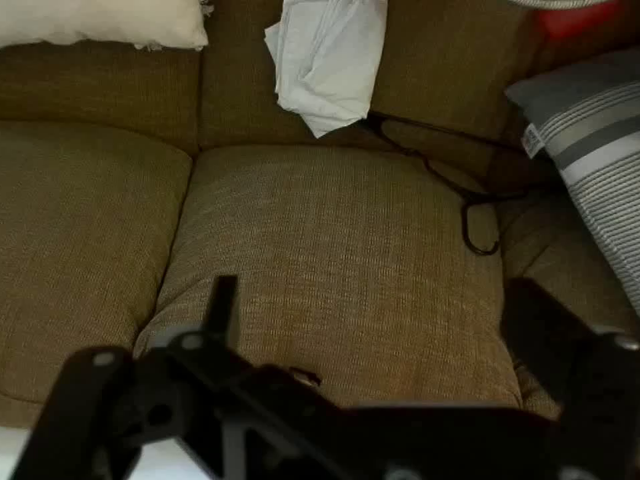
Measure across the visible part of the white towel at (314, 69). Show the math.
Physical span ≈ 15.6 cm
Edge pixels: (275, 69), (377, 69)
Span in pixels = 377 - 275 = 102 px
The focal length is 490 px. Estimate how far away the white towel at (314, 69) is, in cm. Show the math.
Depth = focal length × physical span / span in pixels = 490 × 15.6 / 102 = 74.9 cm
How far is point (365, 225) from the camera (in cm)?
70.4
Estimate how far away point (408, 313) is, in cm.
61.7
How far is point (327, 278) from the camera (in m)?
0.64
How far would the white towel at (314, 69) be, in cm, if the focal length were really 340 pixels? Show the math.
Depth = focal length × physical span / span in pixels = 340 × 15.6 / 102 = 52.0 cm
